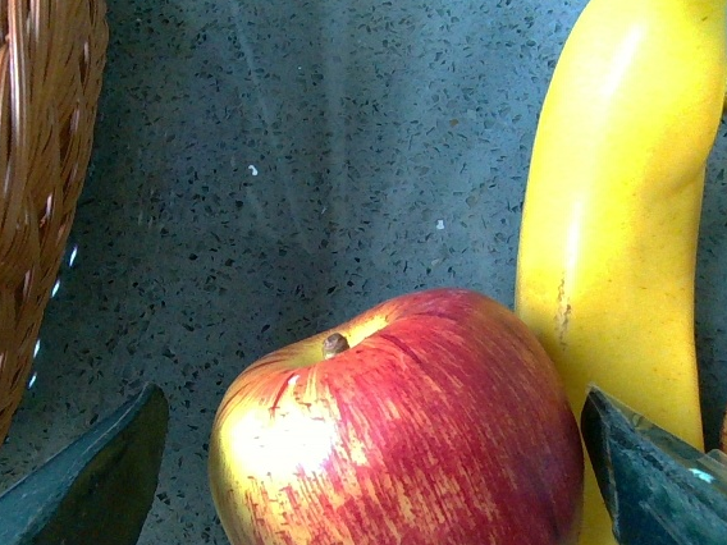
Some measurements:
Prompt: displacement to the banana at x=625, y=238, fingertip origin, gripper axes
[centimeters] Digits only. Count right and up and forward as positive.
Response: 5.8, 2.4, 2.6

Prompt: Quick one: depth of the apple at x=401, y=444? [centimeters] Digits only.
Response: 7.7

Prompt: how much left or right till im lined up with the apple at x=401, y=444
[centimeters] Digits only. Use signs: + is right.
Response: 0.3

